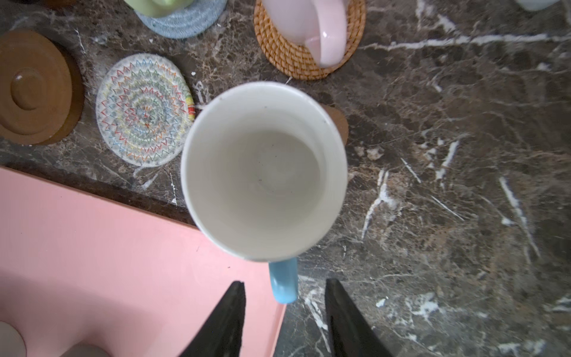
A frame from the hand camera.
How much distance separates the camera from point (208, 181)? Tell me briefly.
Its depth is about 11.3 cm.
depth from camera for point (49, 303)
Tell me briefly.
23.3 cm from the camera.
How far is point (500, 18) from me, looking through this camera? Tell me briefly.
18.8 cm or so.
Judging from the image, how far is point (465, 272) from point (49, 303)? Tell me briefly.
~46.3 cm
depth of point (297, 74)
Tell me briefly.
19.7 cm or so.
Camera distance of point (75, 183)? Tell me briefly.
Close to 22.4 cm.
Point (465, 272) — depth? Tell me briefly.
20.5 cm or so.
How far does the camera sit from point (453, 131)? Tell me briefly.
It's 19.7 cm away.
